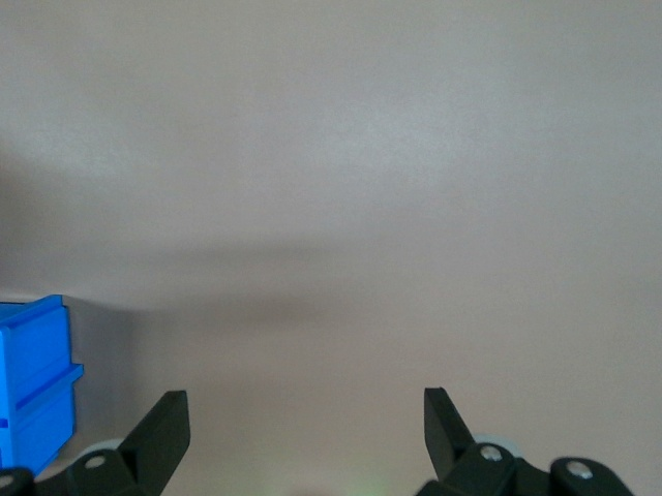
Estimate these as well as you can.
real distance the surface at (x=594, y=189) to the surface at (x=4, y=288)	93.2 centimeters
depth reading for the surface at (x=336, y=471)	68.3 centimeters
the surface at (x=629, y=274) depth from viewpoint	61.8 centimeters
